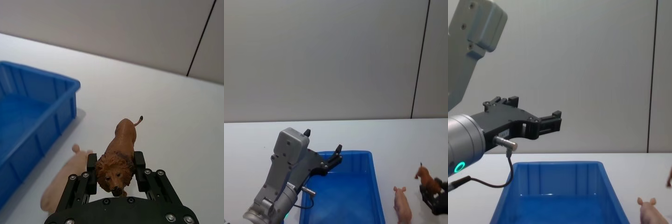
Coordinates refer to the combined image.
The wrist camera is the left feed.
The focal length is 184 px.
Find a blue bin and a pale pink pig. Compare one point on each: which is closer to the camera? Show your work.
Blue bin: at (47, 132), depth ≈ 27.0 cm
Pale pink pig: at (62, 179), depth ≈ 20.5 cm
Compare the depths: 20.5 < 27.0
Closer to the camera: pale pink pig
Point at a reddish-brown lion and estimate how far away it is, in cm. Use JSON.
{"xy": [122, 139], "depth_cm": 17.0}
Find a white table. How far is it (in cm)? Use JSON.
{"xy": [185, 121], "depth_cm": 36.2}
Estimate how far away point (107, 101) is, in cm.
39.6
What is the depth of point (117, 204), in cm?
10.8
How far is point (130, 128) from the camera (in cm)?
18.4
